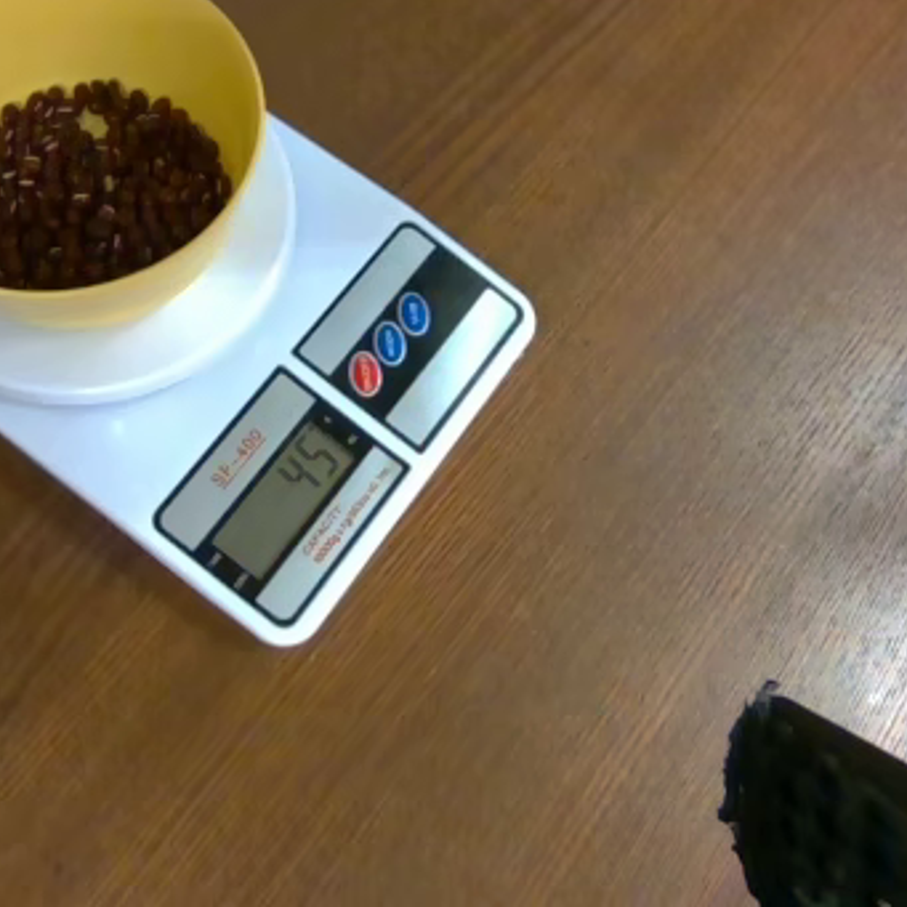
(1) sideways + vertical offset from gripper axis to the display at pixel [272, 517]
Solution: left by 2.2 cm / down by 7.6 cm
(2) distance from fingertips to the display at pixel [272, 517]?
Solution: about 18.5 cm
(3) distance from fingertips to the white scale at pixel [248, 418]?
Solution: about 19.7 cm
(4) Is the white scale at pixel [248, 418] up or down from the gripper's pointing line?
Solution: down
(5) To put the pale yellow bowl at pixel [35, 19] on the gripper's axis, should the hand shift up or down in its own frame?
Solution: up
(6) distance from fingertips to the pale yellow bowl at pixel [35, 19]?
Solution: about 26.7 cm
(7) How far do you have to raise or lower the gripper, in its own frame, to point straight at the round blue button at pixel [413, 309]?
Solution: down by 2.4 cm
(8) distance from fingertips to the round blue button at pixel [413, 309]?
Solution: about 22.5 cm
